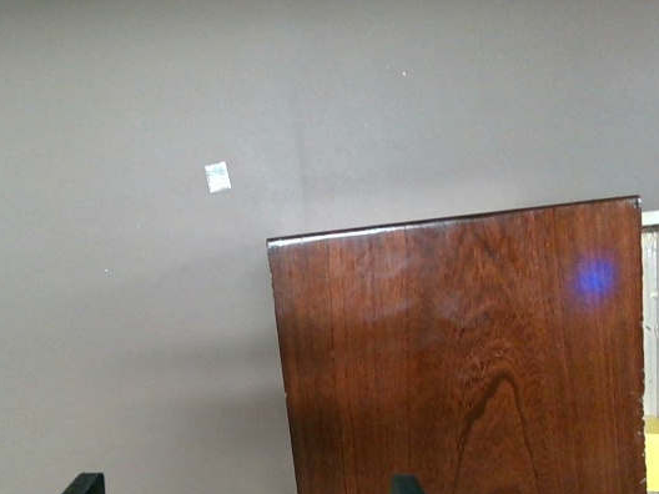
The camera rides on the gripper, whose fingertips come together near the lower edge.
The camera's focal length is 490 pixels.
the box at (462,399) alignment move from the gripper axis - Right 14.2 cm / down 2.3 cm.
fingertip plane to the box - 18.0 cm.
